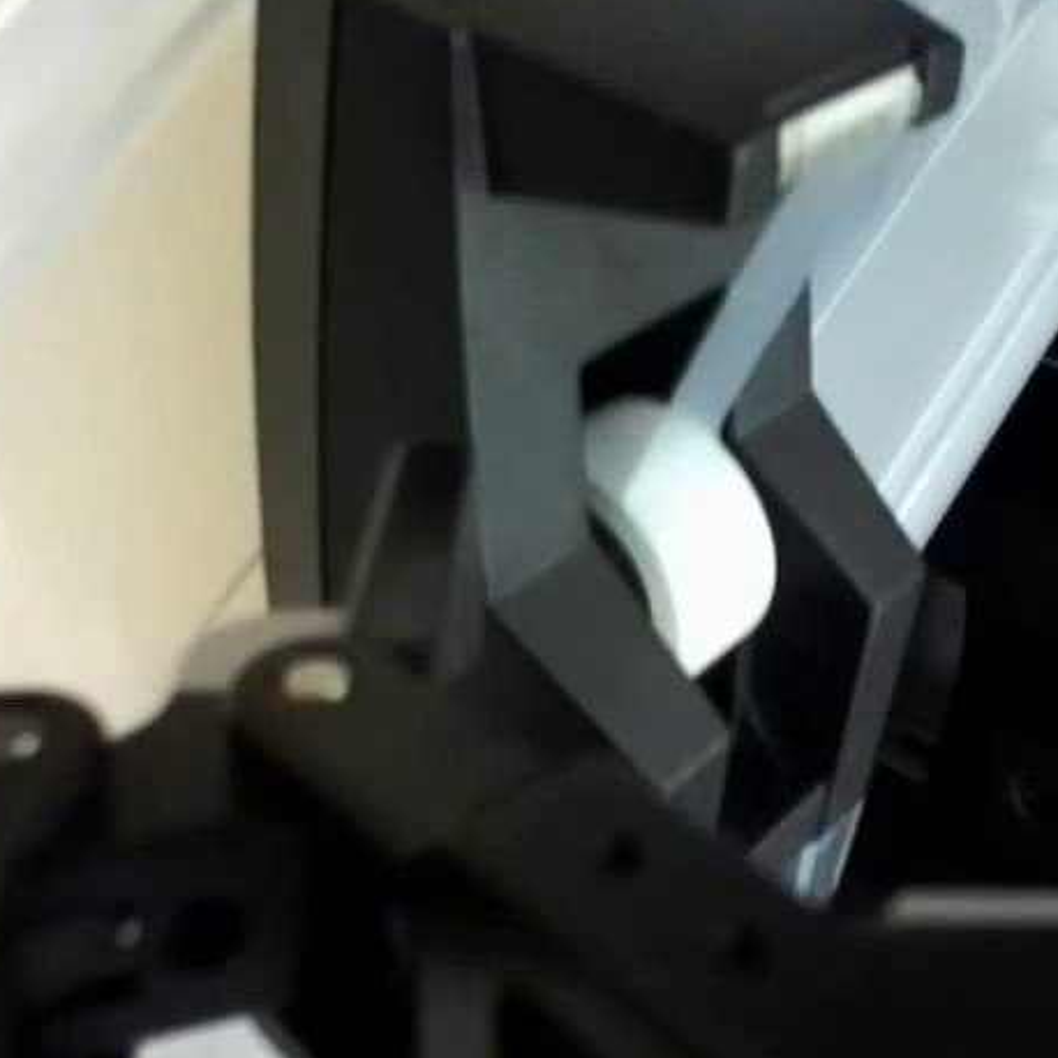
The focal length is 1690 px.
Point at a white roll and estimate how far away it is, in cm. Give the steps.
Position in the image: (680, 511)
Endpoints: (618, 399), (747, 637)
Size in the image = √((747 - 618)² + (637 - 399)²) = 271 px
True size ≈ 3.6 cm
Distance = focal length × true size / size in the image = 1690 × 3.6 / 271 = 22.5 cm
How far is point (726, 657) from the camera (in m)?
0.231
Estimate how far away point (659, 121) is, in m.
0.162
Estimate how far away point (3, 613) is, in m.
0.204
